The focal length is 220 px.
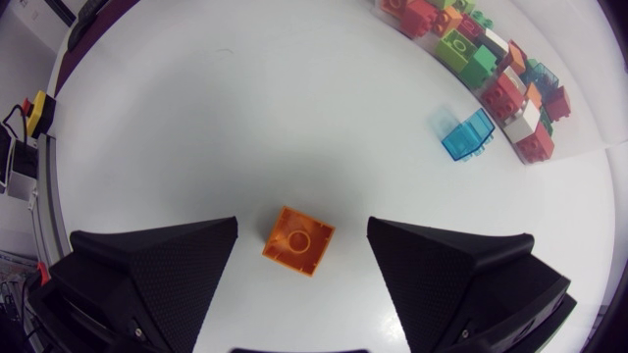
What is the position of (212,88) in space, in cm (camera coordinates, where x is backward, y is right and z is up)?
(-17.4, -8.0, 6.6)

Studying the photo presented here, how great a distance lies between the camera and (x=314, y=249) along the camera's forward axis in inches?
4.74

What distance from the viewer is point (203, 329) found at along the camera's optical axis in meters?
0.123

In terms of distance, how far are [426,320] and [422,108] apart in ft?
0.502

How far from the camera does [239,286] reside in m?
0.133

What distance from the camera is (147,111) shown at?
175 millimetres

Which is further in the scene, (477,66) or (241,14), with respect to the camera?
(241,14)

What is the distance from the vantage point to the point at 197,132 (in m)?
0.164

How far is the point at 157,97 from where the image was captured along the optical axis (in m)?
0.178

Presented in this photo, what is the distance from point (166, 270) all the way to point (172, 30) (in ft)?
0.928

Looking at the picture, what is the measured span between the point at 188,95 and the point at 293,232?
0.493ft

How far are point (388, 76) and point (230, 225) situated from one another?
6.30 inches

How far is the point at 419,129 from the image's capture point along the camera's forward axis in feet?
0.501

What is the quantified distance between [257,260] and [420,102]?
171 millimetres

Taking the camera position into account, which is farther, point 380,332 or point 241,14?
point 241,14

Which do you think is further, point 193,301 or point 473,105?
point 473,105

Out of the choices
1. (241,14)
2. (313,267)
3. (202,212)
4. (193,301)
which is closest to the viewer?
(193,301)

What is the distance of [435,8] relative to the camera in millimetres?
122

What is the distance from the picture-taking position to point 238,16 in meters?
0.198

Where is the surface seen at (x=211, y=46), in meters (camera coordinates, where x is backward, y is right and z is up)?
(-0.188, -0.094, 0.120)

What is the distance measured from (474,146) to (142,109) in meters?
0.287

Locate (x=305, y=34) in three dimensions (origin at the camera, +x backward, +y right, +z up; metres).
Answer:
(-0.183, 0.001, 0.121)

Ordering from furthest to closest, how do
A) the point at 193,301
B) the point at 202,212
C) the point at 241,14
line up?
the point at 241,14, the point at 202,212, the point at 193,301
